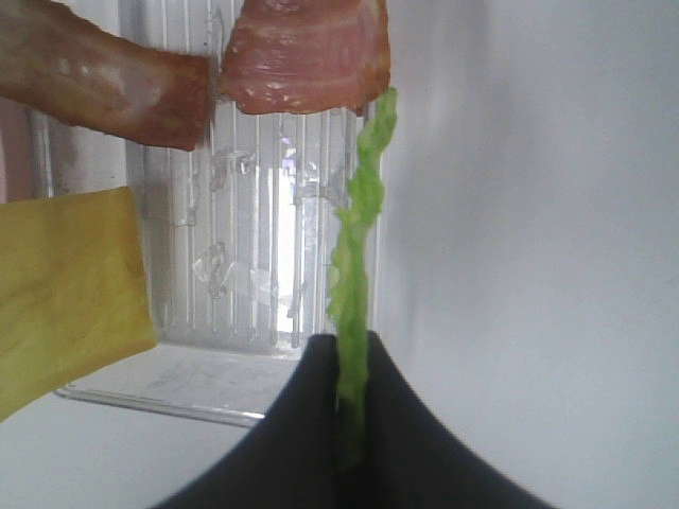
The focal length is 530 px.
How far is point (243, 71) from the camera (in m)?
0.230
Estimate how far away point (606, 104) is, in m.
0.208
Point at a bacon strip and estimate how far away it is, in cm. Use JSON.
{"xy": [65, 68], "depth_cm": 20.9}
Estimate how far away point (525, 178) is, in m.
0.218
